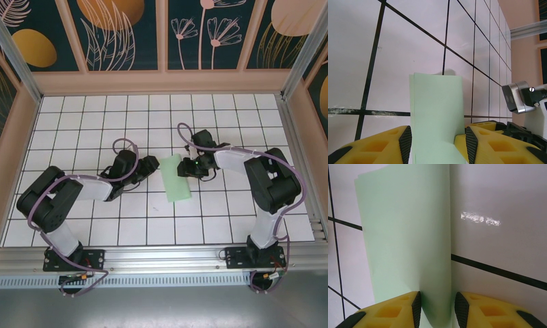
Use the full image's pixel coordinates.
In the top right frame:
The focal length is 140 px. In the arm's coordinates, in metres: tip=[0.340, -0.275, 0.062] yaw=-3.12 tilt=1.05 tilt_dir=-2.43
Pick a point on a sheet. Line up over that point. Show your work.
Sheet: at (435, 116)
Where the gripper would land: (393, 123)
Offset right in the picture ≈ 0.062 m
Offset up in the picture ≈ 0.001 m
Picture right, in the arm's axes = (cos(yaw), sin(yaw)) = (cos(-3.12), sin(-3.12)) = (-1.000, -0.022)
Picture up, in the arm's axes = (-sin(yaw), cos(yaw)) = (0.022, -1.000)
Move = offset right × picture right + offset up × picture up = 0.062 × (-1.000, -0.022) + 0.001 × (0.022, -1.000) = (-0.062, -0.002) m
New position = tip + move = (0.340, -0.275) + (-0.062, -0.002) = (0.278, -0.277) m
Length of the move = √((-0.062)² + (-0.002)²) = 0.062 m
Lined up already (within 0.02 m)? 0.062 ≥ 0.02, so no
